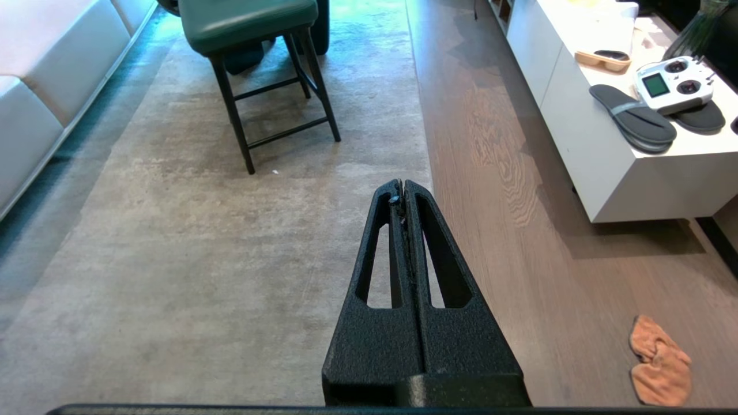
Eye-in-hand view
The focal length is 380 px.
[request] How much extra distance from the camera does the spot at pixel x=383, y=41 have compared with the spot at pixel x=320, y=315? [feet] Format: JSON
[reply] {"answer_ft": 3.2}
[request] What distance is the spot at pixel x=346, y=150 from the camera at? [feet] Format: JSON
[reply] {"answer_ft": 5.3}
[request] Can you tell how far the spot at pixel x=571, y=109 is from the camera? [feet] Format: JSON
[reply] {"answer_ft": 4.2}
[request] Is the cloth @ x=659, y=359 at less than 5 feet from the camera? Format: JSON
[reply] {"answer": true}
[request] Less than 8.2 feet between the lens and the spot at pixel x=118, y=125? Format: JSON
[reply] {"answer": true}
[request] What distance is the spot at pixel x=603, y=32 from the camera at? [feet] Format: JSON
[reply] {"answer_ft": 3.9}
[request] Say the depth of the spot at pixel x=506, y=183. [feet] Format: JSON
[reply] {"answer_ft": 4.8}
